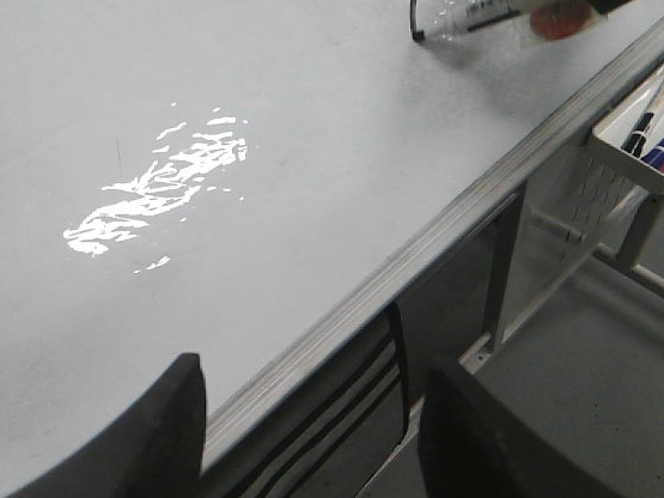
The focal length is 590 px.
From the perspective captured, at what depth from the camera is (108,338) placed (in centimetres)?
26.1

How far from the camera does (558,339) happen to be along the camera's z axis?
118.6 centimetres

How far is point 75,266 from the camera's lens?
252mm

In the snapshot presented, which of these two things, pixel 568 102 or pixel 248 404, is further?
pixel 568 102

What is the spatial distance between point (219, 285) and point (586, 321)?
1.082 meters

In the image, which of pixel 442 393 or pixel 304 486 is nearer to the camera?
pixel 442 393

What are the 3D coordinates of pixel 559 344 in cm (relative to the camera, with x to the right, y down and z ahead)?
(44.3, 18.5, 118.1)

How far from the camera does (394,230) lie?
0.331 meters

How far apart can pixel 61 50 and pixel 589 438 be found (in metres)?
1.082

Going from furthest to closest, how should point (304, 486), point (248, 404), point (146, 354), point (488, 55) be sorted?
point (304, 486), point (488, 55), point (248, 404), point (146, 354)

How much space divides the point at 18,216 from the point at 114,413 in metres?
0.096

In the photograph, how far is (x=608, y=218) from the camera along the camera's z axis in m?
0.795

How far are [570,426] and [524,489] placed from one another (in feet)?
3.696

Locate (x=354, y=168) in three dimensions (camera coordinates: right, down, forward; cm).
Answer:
(1.2, -4.4, 31.6)

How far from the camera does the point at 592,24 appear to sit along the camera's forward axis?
0.304 m

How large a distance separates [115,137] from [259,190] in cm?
7.2

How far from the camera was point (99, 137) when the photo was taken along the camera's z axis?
0.826 feet

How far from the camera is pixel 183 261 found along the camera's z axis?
0.274 m

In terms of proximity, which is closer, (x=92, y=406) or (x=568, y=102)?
(x=92, y=406)

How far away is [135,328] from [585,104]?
308 mm

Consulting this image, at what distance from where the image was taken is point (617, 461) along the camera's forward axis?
104.0 centimetres

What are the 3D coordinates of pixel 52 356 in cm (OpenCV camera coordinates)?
(-11.9, 4.6, 25.2)

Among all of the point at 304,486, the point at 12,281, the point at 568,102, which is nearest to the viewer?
the point at 12,281
